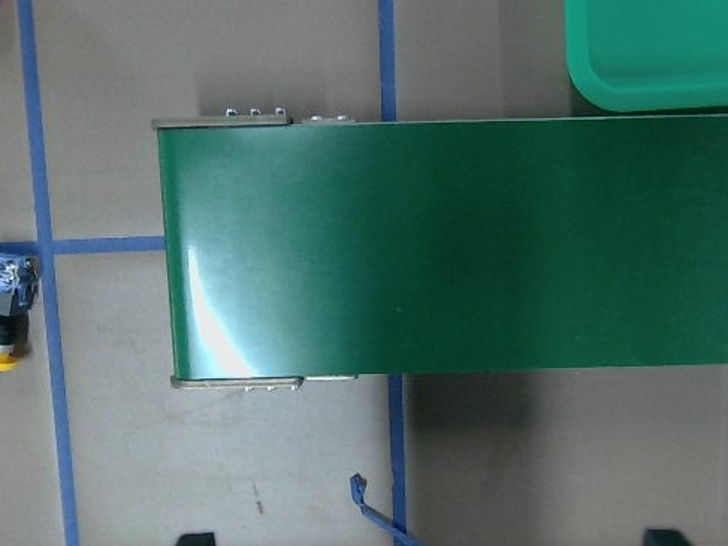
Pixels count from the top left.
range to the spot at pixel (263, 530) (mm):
506
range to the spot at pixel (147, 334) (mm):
491
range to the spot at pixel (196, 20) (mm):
468
